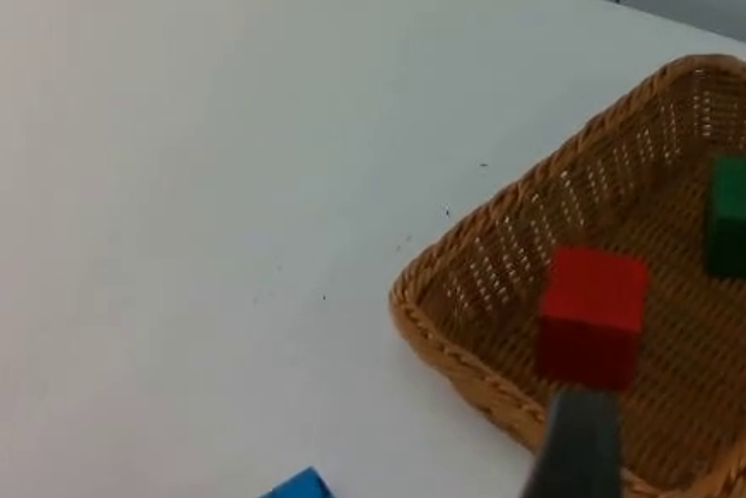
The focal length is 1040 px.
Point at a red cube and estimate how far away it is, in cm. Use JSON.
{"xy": [592, 302], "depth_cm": 50.9}
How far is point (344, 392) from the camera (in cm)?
54.2
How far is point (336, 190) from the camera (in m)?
0.655
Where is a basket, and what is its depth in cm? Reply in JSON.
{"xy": [745, 361], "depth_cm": 54.8}
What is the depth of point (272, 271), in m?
0.604
